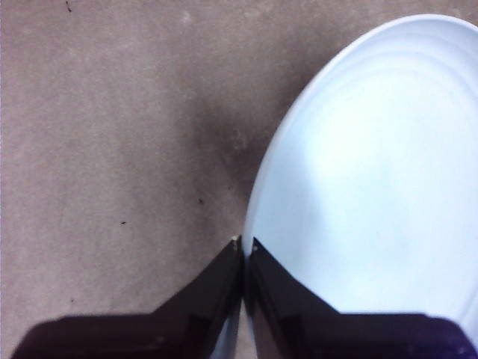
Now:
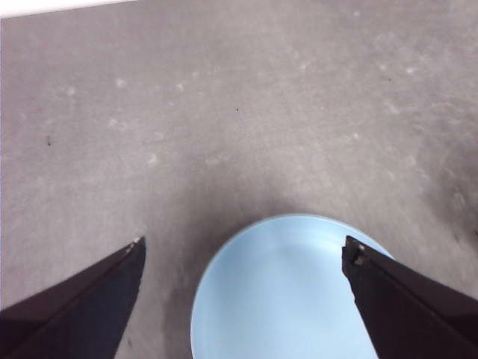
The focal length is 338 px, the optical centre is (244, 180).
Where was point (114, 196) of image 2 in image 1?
[154, 62]
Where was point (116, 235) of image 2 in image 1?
[165, 103]
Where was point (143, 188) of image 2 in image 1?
[183, 51]
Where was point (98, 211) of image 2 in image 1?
[141, 79]
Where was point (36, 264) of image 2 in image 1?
[93, 137]
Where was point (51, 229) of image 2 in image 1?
[99, 101]
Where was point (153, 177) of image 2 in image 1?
[191, 38]
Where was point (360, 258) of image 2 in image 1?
on the gripper
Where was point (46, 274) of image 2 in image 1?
[106, 145]
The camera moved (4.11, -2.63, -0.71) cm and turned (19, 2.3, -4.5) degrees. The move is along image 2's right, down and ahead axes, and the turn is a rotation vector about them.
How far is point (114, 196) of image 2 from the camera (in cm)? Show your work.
In image 1: (154, 62)
Lens distortion: small
Corrected for the turn = (154, 62) rotated by (-19, -2.3, 4.5) degrees = (150, 171)
Disparity in x = 150 − 114 = 36 px
Pixels from centre = 150 − 244 = -94 px
Depth = (focal length × move right − pixels from centre × move ahead) / disparity = (338 × 4.11 − (-94) × (-0.71)) / 36 = (1389.18 − 66.74) / 36 = 1322.44 / 36 = 36.7 cm
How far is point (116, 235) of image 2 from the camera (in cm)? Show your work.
In image 1: (165, 103)
Lens distortion: small
Corrected for the turn = (165, 103) rotated by (-19, -2.3, 4.5) degrees = (154, 210)
Disparity in x = 154 − 116 = 38 px
Pixels from centre = 154 − 244 = -90 px
Depth = (focal length × move right − pixels from centre × move ahead) / disparity = (338 × 4.11 − (-90) × (-0.71)) / 38 = (1389.18 − 63.9) / 38 = 1325.28 / 38 = 34.9 cm
